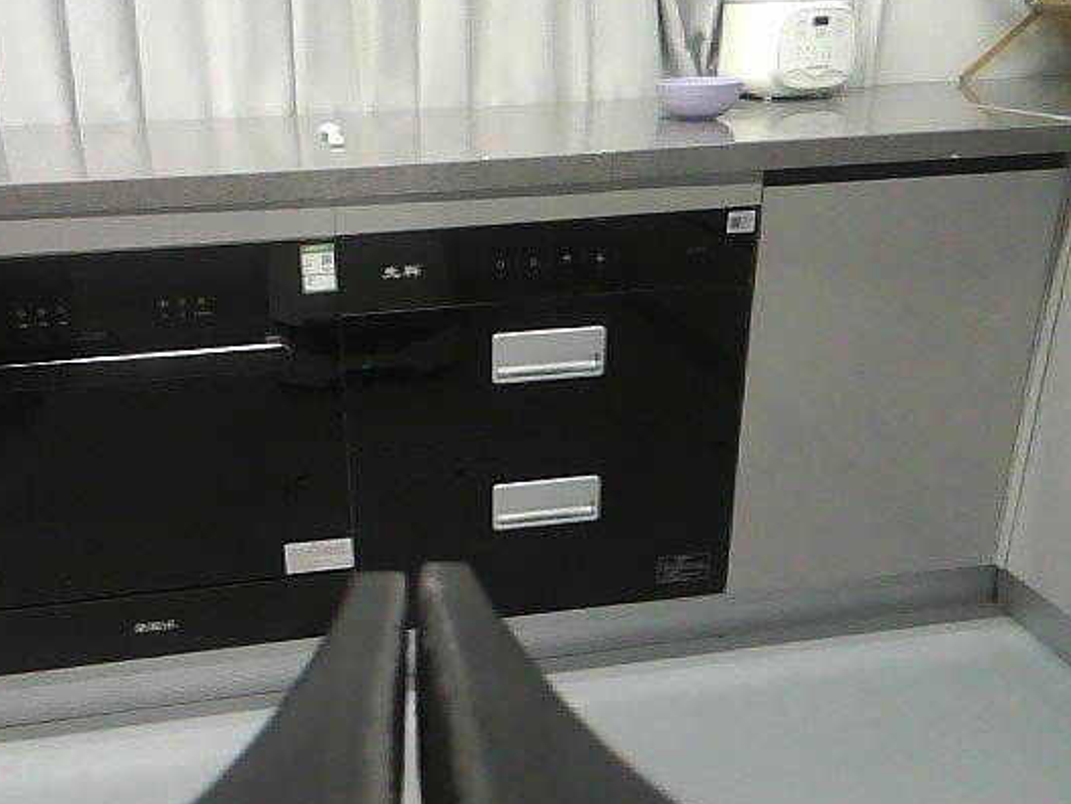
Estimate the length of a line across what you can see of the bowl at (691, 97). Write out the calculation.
Actual size ≈ 11.4 cm
Opposite edges: (658, 97), (737, 97)
Size in the image = 737 - 658 = 79 px
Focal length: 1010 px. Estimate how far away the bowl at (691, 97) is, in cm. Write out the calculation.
Depth = focal length · actual size / size in the image = 1010 · 11.4 / 79 = 145.7 cm
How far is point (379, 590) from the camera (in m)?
0.121
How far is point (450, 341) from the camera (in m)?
1.394
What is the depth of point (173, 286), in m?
1.307
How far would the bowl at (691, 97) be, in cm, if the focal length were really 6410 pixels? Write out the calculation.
Depth = focal length · actual size / size in the image = 6410 · 11.4 / 79 = 925.0 cm
